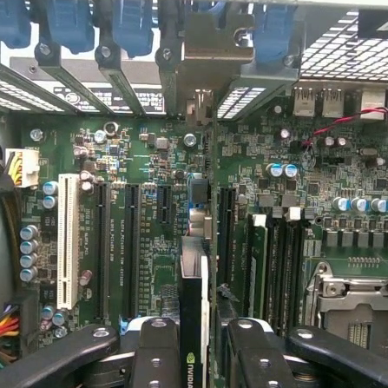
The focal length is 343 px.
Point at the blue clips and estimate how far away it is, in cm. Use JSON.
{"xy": [68, 17], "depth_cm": 9.7}
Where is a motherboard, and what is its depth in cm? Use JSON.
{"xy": [319, 178], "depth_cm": 22.6}
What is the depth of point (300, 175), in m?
0.226
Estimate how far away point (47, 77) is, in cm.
13.8
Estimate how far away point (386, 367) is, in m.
0.083
